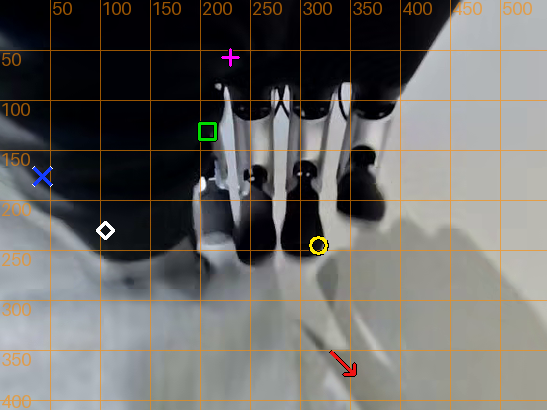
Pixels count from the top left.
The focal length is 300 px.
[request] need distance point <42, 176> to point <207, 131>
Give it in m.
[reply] I get 0.054 m.
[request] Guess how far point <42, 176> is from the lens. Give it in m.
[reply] Estimated at 0.089 m.
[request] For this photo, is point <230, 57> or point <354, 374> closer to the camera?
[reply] Point <230, 57> is in front.
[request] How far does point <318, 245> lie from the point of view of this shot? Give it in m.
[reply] I'd say 0.124 m.
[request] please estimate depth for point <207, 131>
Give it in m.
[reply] Somewhere near 0.078 m.
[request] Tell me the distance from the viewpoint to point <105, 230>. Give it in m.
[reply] I'd say 0.113 m.
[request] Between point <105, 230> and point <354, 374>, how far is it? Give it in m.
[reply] Estimated: 0.199 m.
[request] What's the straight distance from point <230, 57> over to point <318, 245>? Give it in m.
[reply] 0.082 m
